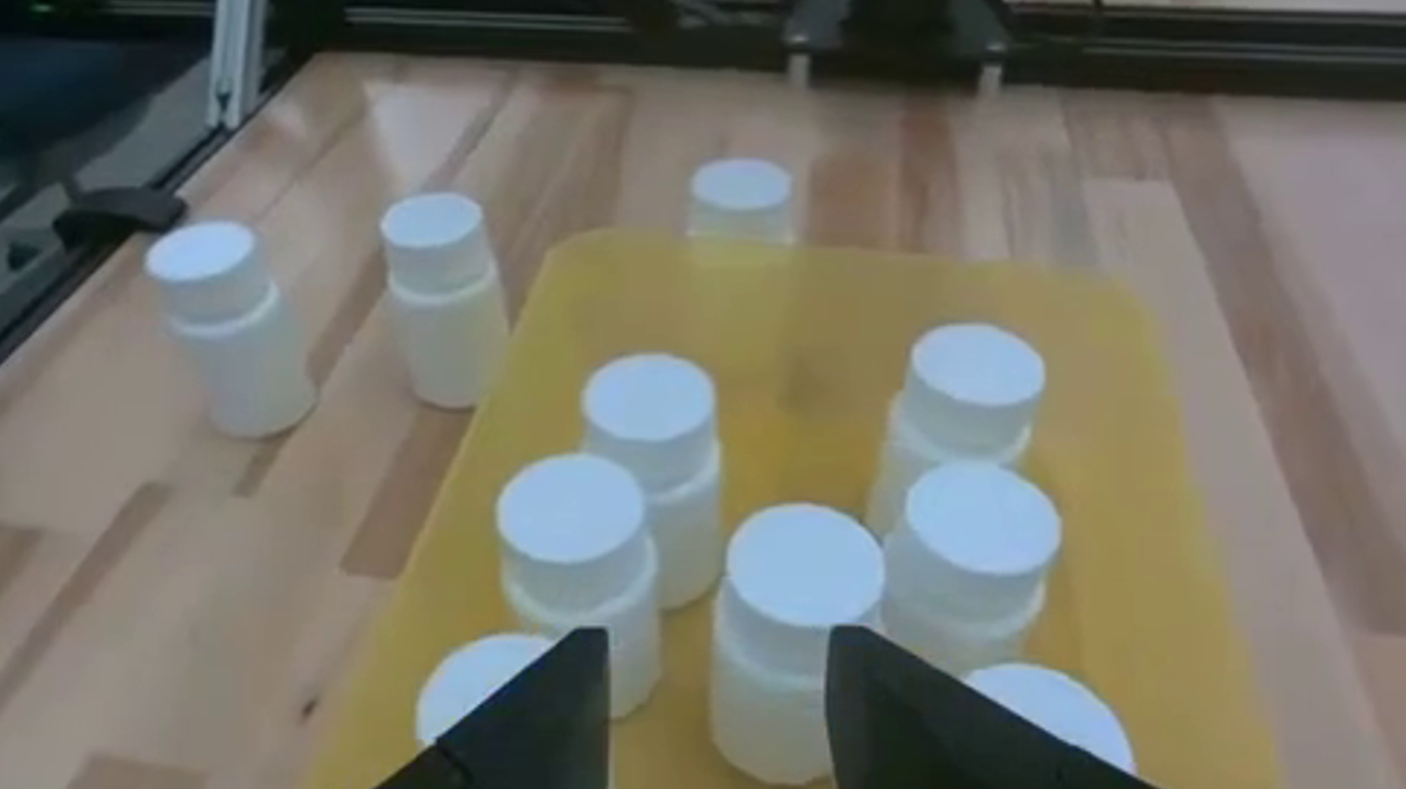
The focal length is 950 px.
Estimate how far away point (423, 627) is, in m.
0.220
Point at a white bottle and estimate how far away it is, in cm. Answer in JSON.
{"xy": [234, 324], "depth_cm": 32.0}
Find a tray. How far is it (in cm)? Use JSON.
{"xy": [796, 318], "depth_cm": 32.5}
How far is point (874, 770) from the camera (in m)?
0.089
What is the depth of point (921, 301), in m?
0.310
